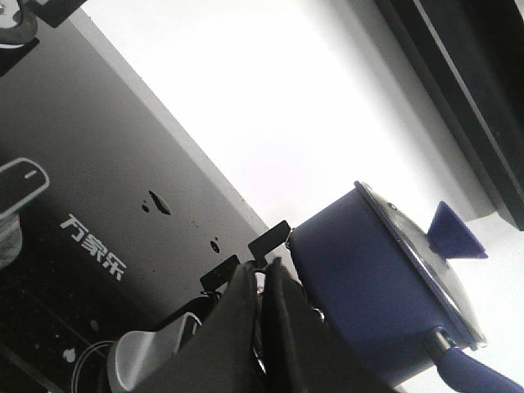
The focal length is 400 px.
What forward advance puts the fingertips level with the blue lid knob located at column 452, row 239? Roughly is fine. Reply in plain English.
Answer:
Along the gripper's pointing direction, the blue lid knob located at column 452, row 239 lies ahead of the fingertips by 8 in.
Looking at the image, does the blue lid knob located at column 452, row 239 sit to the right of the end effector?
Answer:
yes
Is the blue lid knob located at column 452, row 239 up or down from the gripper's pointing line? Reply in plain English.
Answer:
To aim directly at the blue lid knob located at column 452, row 239, the end effector must shift, in its own frame, down.
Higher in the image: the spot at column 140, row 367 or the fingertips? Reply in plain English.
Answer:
In the image, the fingertips appear higher than the spot at column 140, row 367.
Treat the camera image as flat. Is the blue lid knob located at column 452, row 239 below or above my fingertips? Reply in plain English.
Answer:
The blue lid knob located at column 452, row 239 appears above the fingertips in the camera image.
